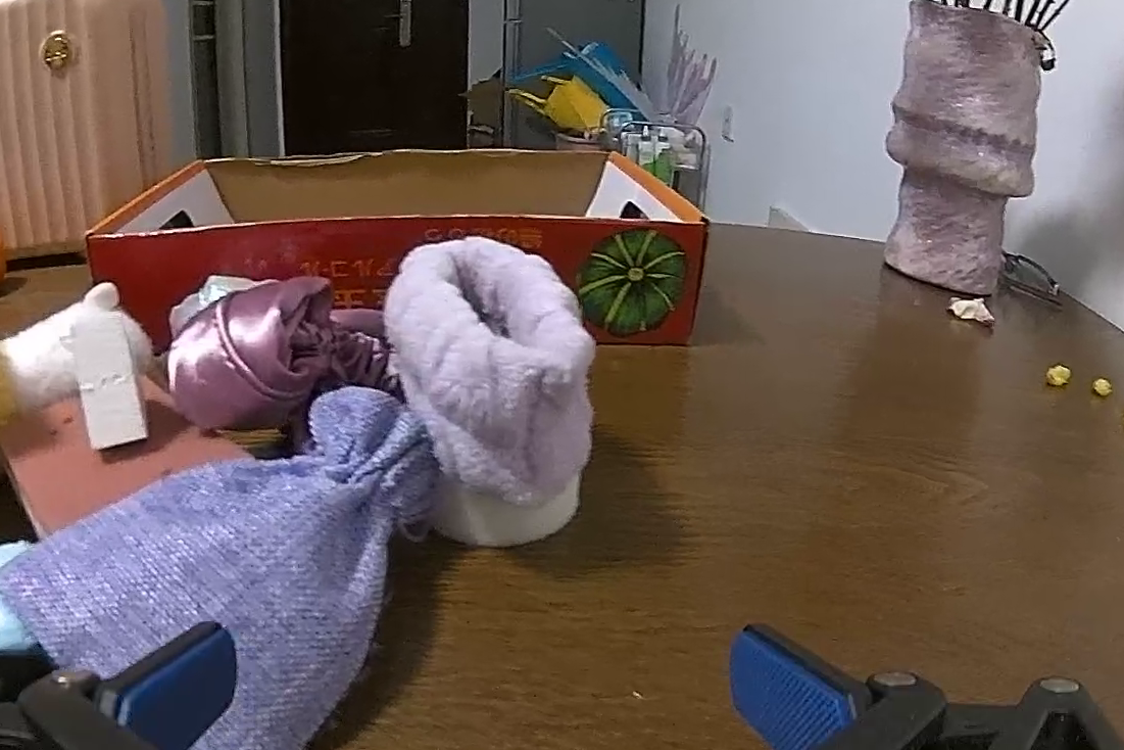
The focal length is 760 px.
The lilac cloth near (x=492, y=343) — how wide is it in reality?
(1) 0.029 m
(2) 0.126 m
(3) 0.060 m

(3) 0.060 m

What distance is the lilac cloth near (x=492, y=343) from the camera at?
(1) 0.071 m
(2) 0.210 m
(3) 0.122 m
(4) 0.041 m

(2) 0.210 m

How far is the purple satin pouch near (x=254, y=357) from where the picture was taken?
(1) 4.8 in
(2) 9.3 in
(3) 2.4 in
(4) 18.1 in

(2) 9.3 in

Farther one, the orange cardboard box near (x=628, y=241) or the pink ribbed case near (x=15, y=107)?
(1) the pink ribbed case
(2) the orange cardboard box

(1) the pink ribbed case

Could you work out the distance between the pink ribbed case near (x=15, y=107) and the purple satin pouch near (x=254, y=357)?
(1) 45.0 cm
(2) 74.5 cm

(1) 45.0 cm

